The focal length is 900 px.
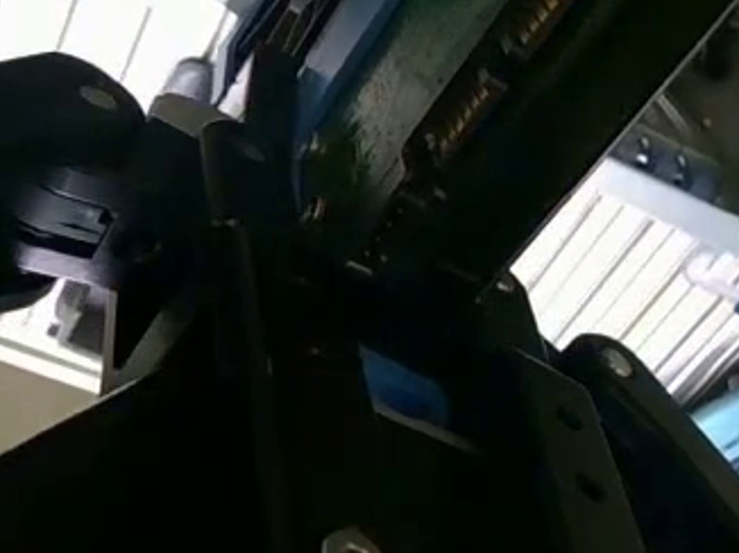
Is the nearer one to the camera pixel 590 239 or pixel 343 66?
pixel 343 66

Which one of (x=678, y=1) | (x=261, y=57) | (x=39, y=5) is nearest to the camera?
(x=678, y=1)

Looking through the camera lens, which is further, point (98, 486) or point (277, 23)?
point (277, 23)

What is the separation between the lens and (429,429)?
0.335ft

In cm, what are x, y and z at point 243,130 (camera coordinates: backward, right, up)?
(-12.2, -1.7, 2.0)

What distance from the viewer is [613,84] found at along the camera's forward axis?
0.332ft

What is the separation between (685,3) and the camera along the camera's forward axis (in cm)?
9.6

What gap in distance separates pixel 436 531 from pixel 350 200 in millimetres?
45

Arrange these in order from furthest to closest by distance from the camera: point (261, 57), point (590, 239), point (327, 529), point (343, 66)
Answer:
point (590, 239), point (261, 57), point (343, 66), point (327, 529)

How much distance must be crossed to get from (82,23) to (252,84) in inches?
15.46

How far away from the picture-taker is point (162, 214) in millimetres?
107

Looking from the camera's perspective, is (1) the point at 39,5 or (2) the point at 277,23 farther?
(1) the point at 39,5

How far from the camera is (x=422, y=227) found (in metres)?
0.112

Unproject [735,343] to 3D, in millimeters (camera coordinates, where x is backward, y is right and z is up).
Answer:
(-644, 250, -44)

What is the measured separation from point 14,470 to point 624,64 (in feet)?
0.243

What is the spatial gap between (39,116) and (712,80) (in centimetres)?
41.6

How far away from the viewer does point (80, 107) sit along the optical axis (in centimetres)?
10.1

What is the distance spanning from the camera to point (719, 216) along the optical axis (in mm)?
377

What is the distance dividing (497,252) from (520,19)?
0.030m

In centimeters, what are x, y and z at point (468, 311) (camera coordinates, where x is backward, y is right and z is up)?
(-12.0, 1.3, -0.4)

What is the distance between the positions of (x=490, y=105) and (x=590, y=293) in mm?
527

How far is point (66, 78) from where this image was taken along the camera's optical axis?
10.4cm

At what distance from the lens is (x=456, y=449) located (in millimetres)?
101
